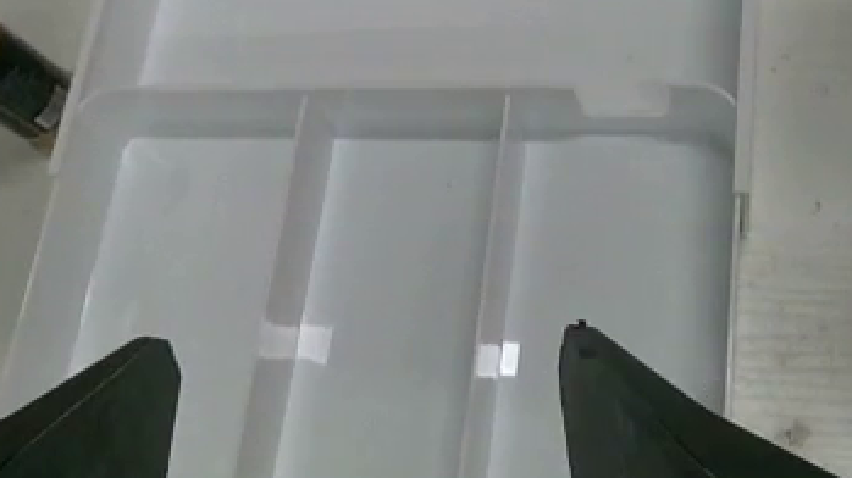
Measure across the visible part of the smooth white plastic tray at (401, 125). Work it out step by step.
Actual size ≈ 26.6 cm
Opposite edges: (18, 328), (728, 328)
Size in the image = 728 − 18 = 710 px
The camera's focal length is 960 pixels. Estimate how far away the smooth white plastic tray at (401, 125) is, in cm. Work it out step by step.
Depth = focal length × actual size / size in the image = 960 × 26.6 / 710 = 36.0 cm
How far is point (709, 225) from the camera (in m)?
0.336
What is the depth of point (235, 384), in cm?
37.5
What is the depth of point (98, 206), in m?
0.413
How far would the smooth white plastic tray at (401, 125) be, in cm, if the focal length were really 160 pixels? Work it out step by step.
Depth = focal length × actual size / size in the image = 160 × 26.6 / 710 = 6.0 cm
